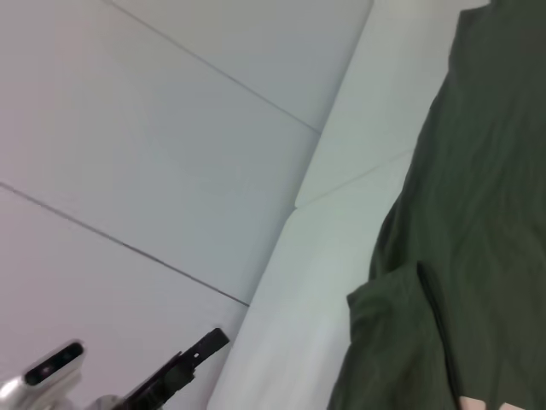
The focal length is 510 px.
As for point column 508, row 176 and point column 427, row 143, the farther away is point column 427, row 143.
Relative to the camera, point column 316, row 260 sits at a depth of 756 mm.
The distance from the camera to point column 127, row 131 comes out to 942 mm.
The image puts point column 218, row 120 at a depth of 1020 mm.
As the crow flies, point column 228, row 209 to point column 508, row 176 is 616 mm.
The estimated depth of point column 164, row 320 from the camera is 902 mm.
